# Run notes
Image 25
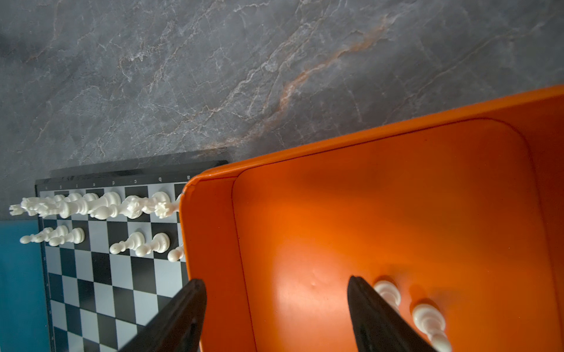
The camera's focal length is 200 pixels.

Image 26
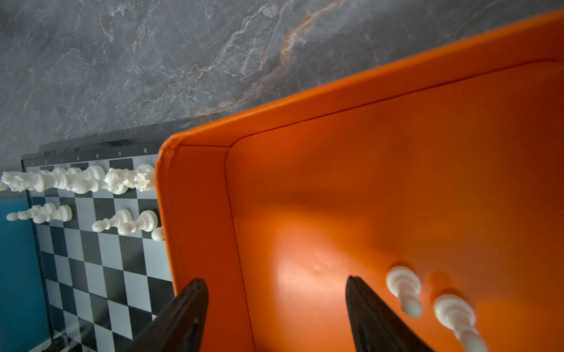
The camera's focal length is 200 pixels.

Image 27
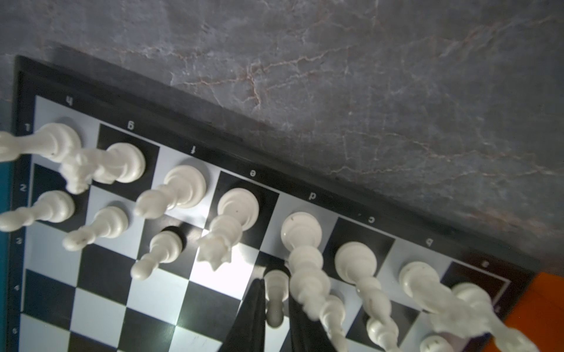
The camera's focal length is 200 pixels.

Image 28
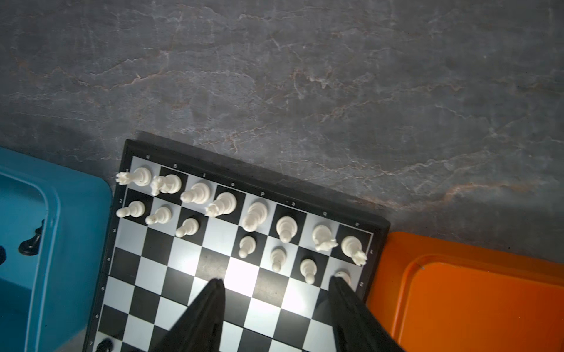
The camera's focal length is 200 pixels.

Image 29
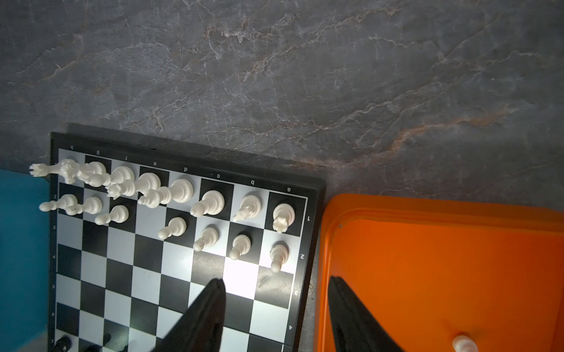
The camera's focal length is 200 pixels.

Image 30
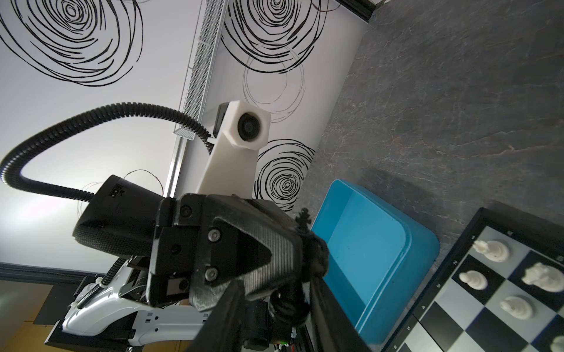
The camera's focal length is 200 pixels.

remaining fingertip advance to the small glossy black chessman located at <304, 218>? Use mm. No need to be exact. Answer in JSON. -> {"estimate_mm": 15}
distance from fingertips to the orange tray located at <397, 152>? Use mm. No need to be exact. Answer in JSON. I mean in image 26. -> {"estimate_mm": 89}
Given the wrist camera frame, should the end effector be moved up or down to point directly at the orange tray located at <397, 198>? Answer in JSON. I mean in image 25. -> {"estimate": "up"}
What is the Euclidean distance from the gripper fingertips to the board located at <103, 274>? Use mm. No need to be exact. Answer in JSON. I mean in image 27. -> {"estimate_mm": 101}
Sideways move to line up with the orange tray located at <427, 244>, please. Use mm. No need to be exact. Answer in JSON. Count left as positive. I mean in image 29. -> {"left_mm": -126}
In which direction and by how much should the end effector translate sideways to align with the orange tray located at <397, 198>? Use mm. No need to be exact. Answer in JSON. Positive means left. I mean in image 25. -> {"left_mm": -77}
